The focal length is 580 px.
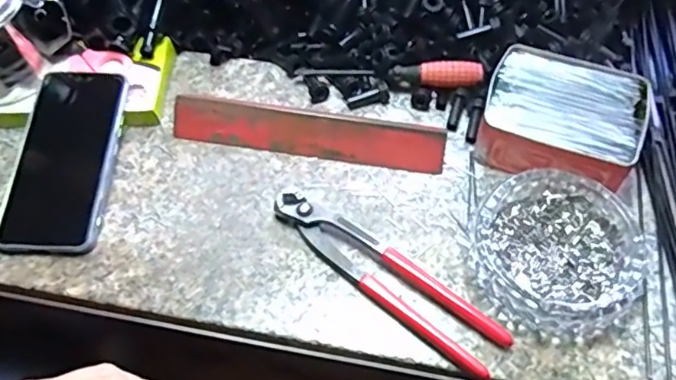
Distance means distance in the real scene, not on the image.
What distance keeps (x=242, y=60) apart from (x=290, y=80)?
0.055 metres

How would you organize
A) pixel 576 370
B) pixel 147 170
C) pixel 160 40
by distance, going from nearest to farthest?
pixel 576 370 < pixel 147 170 < pixel 160 40

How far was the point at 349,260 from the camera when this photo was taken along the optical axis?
0.440 metres

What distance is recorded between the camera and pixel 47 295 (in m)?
0.434

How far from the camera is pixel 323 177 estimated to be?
0.484m

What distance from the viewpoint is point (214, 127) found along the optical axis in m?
0.506

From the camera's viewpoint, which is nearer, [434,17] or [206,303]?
[206,303]

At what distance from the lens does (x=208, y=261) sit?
0.443 metres

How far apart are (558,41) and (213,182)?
0.333 m

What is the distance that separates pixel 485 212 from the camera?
0.434 m

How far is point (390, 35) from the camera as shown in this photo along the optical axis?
1.704ft

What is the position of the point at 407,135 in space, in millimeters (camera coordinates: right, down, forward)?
(57, -45, 476)

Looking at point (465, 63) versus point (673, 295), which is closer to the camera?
point (673, 295)

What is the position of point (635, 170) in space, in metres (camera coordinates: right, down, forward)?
(0.247, -0.016, 0.473)

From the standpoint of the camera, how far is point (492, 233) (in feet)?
1.404

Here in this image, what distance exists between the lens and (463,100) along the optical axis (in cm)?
51.4

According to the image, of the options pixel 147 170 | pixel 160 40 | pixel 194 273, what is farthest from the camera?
pixel 160 40

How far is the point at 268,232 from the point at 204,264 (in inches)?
2.13

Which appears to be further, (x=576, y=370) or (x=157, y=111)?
(x=157, y=111)

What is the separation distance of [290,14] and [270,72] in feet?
0.191

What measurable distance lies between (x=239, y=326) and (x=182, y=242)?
0.280 ft

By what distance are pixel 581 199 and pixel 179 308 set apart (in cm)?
31.4

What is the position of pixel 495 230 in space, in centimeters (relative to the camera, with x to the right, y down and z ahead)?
(11.8, 3.0, 42.9)
